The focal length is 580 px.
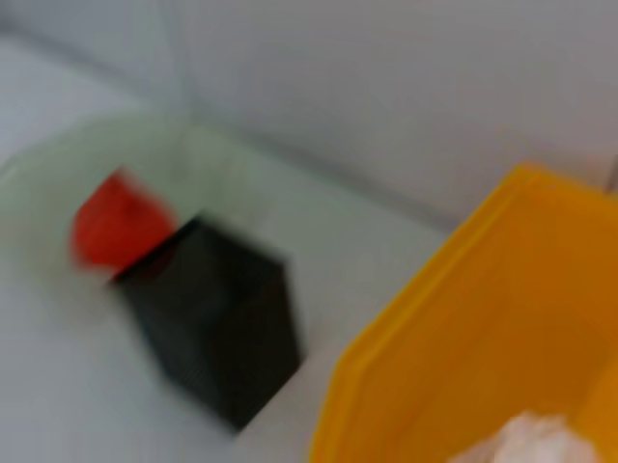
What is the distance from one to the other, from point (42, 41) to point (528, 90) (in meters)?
0.649

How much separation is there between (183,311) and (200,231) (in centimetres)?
5.6

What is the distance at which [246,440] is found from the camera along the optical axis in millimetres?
368

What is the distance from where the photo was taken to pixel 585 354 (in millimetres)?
395

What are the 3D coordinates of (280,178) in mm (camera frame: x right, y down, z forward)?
(-33, -50, 542)

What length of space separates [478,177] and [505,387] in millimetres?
160

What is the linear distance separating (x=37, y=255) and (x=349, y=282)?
262 millimetres

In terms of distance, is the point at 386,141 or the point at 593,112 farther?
the point at 386,141

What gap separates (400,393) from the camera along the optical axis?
33.2 cm

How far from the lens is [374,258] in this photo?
0.466 meters

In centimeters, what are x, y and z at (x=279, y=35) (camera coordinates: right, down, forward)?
(-3.1, -16.6, 49.4)

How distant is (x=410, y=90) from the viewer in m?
0.439

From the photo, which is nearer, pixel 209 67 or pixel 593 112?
pixel 593 112

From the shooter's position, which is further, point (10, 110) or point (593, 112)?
point (10, 110)

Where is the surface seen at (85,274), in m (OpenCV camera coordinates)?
(-0.185, 0.034, 0.474)

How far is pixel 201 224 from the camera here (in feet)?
1.164

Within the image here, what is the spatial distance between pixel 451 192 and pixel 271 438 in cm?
24.4

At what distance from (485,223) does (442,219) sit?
0.518 feet

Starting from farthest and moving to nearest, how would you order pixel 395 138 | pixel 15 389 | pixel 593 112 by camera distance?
pixel 395 138 > pixel 15 389 > pixel 593 112

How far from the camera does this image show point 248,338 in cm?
33.2

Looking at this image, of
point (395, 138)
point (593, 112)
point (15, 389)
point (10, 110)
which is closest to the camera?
point (593, 112)

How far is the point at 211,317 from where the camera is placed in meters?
0.315

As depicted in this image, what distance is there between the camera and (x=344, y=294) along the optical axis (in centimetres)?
44.3
